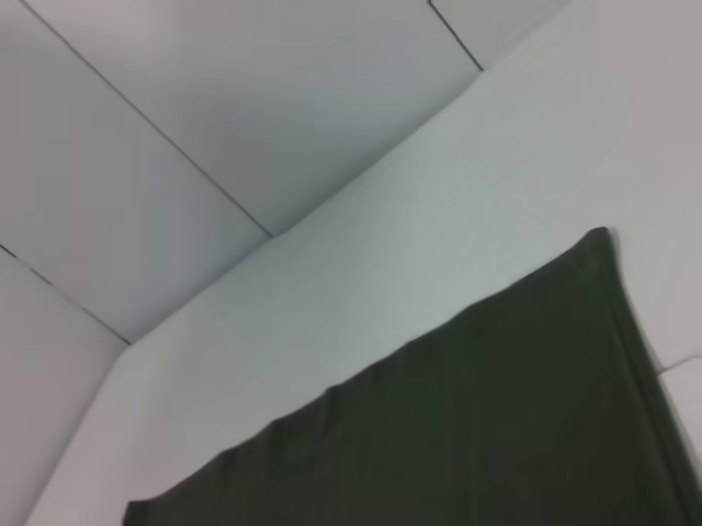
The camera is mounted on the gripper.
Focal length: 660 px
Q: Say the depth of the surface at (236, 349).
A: About 79.6 cm
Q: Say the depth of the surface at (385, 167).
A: About 86.9 cm
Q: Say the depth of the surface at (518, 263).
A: About 49.2 cm
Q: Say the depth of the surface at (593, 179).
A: About 49.9 cm
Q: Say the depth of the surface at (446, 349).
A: About 48.0 cm
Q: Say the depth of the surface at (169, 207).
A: About 101.9 cm
